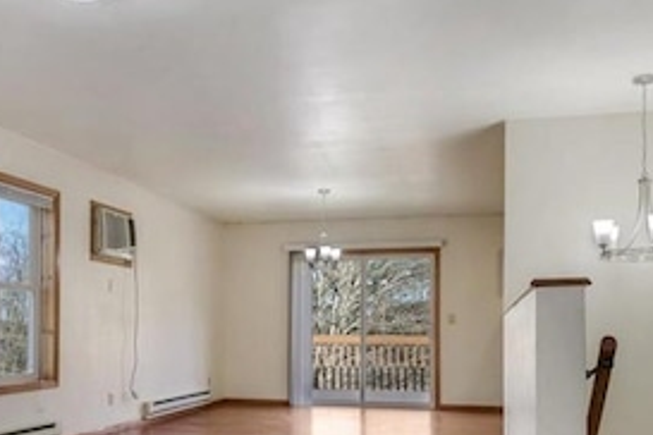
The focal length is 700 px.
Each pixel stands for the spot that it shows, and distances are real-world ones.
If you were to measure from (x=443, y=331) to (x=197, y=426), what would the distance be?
3443mm

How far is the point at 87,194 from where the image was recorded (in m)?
6.22

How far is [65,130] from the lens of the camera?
17.2 feet

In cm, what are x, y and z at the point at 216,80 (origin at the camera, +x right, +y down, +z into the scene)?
(-66, -79, 421)

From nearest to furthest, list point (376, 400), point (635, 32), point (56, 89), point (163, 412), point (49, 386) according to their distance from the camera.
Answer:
point (635, 32), point (56, 89), point (49, 386), point (163, 412), point (376, 400)

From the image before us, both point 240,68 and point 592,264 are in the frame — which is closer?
point 240,68

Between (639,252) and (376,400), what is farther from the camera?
(376,400)

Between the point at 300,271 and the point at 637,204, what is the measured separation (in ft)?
17.2

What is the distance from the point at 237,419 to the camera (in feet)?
24.9

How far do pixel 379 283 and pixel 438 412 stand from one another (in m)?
1.91

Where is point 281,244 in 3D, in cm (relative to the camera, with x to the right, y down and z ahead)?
(-64, 41, 953)

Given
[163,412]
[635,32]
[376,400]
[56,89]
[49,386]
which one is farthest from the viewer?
[376,400]

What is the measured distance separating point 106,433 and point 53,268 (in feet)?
5.50

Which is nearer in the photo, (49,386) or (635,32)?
(635,32)

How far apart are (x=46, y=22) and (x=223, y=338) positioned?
6.57 metres

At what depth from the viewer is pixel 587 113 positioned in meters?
4.99

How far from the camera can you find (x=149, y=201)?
7.47 meters

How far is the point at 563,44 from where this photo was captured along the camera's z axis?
376cm

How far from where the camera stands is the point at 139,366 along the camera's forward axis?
701 centimetres

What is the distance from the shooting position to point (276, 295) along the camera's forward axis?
945 cm

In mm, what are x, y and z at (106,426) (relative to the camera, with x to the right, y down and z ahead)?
(-2049, 1950, 6258)

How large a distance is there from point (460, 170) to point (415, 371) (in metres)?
3.58

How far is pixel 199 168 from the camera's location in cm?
648
